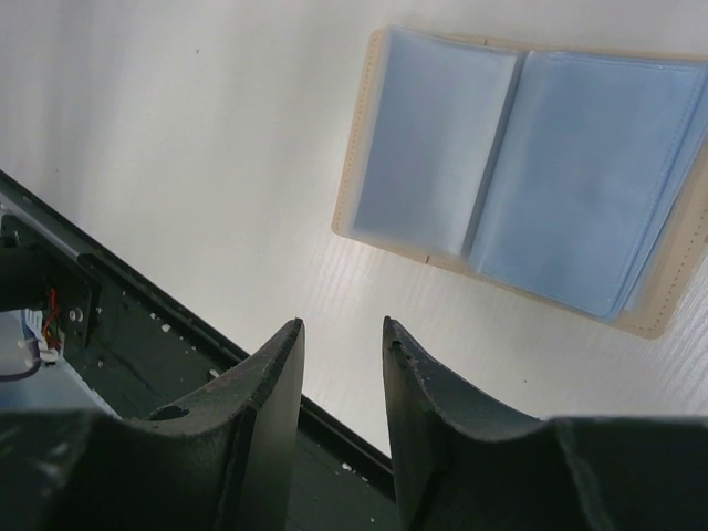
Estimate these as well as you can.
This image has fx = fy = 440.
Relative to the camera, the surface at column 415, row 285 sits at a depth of 224 mm.
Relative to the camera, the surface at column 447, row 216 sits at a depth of 205 mm.
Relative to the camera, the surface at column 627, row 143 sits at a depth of 168 mm.
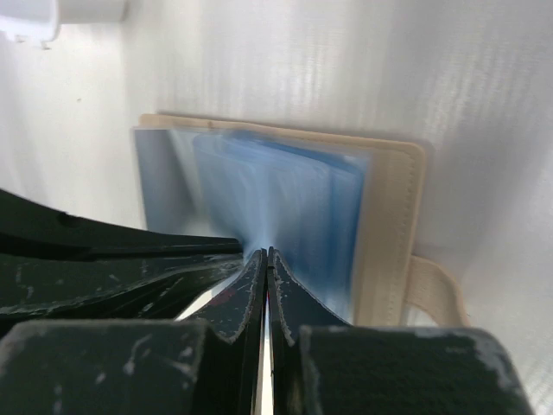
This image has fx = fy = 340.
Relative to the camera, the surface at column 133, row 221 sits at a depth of 258 mm.
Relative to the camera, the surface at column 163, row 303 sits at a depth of 158 mm.
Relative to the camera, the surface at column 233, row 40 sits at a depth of 147 mm.
